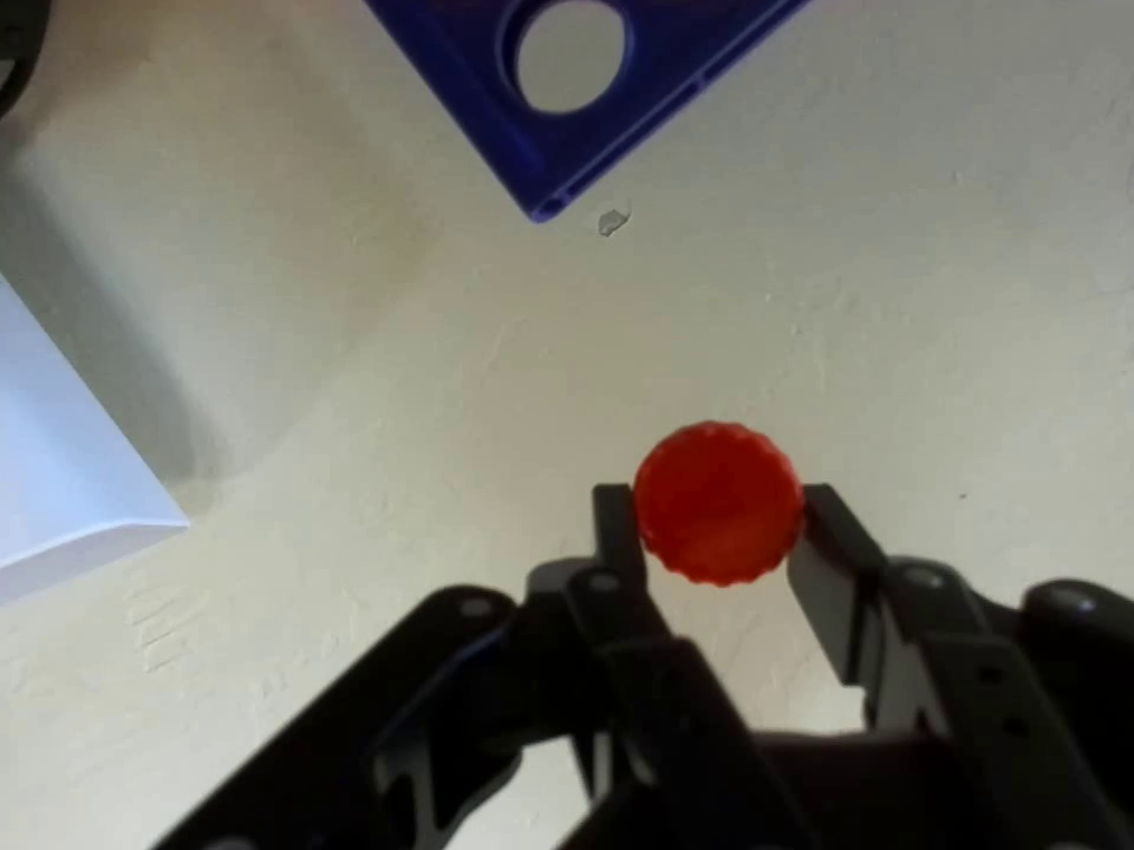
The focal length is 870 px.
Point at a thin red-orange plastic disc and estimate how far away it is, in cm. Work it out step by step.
Pixel: (717, 488)
Endpoints: (661, 560), (775, 446)
Size in the image = √((775 - 661)² + (560 - 446)²) = 161 px
Real size ≈ 2.9 cm
Depth = focal length · real size / size in the image = 870 · 2.9 / 161 = 15.7 cm
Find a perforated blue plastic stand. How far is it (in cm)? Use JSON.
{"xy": [549, 151], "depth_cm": 17.2}
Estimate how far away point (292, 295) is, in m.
0.394
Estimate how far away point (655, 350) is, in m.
0.365
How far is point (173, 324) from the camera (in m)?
0.407
